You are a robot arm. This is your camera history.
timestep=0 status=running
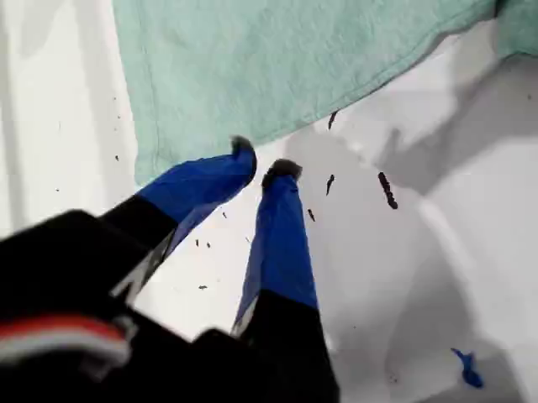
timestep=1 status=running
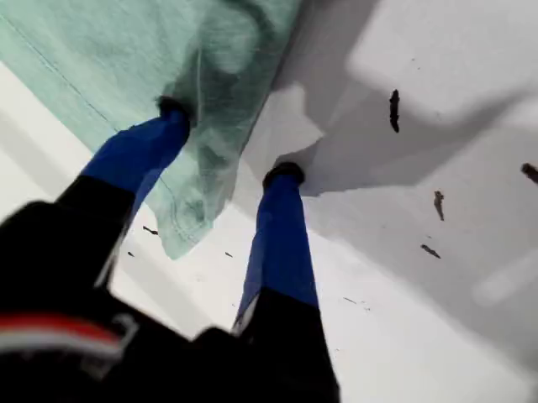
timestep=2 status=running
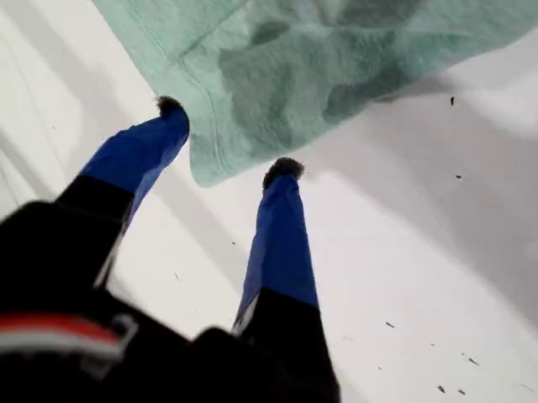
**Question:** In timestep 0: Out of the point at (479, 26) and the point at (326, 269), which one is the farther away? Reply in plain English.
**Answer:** My answer is the point at (326, 269).

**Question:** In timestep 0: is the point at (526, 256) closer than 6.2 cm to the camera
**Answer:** Nope

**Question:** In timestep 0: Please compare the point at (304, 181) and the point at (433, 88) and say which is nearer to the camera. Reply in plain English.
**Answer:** The point at (433, 88), by the look of it.

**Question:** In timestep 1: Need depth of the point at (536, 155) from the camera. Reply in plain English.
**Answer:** Roughly 11.0 cm.

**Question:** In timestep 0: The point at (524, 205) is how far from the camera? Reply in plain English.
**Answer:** Somewhere near 14.7 cm.

